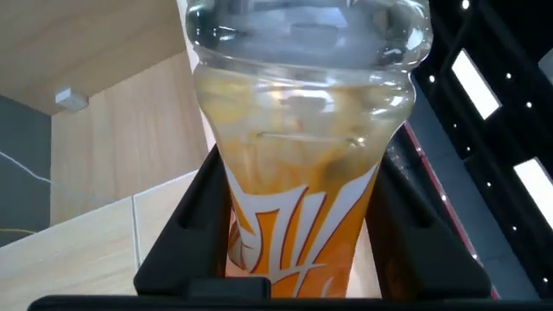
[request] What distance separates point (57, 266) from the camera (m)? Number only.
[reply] 0.425
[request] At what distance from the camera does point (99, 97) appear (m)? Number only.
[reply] 1.325
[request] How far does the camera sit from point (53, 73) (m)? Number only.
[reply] 1.092
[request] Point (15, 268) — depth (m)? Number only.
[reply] 0.456
